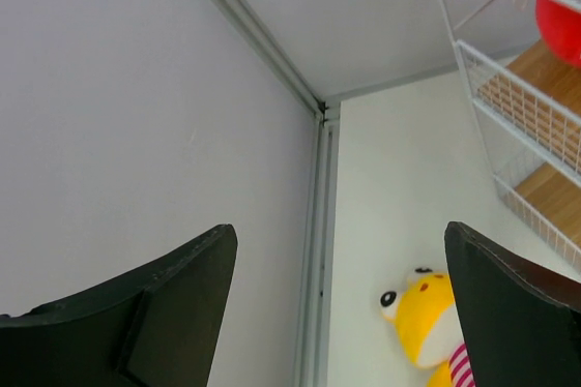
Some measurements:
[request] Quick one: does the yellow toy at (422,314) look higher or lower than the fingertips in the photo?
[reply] The yellow toy at (422,314) is lower in the photo.
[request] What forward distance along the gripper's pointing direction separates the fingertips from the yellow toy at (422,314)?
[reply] That'd be 0.099 metres.
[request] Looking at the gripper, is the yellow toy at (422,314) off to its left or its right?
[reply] Right for the yellow toy at (422,314).
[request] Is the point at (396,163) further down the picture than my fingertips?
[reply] No.
